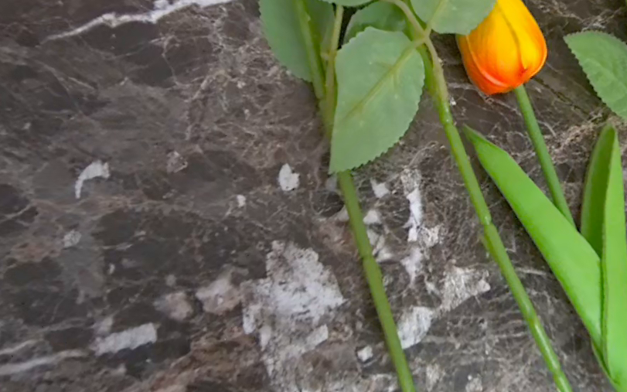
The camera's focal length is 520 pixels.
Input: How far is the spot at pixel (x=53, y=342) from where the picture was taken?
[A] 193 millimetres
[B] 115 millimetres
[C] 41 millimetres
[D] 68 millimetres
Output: [A] 193 millimetres
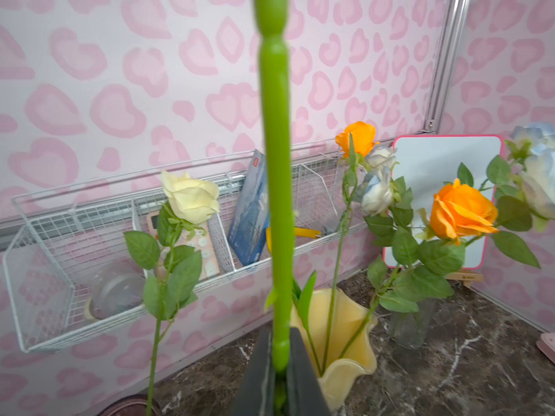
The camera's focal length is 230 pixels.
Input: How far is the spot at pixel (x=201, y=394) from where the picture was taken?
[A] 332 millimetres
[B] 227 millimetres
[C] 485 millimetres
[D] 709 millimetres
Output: [C] 485 millimetres
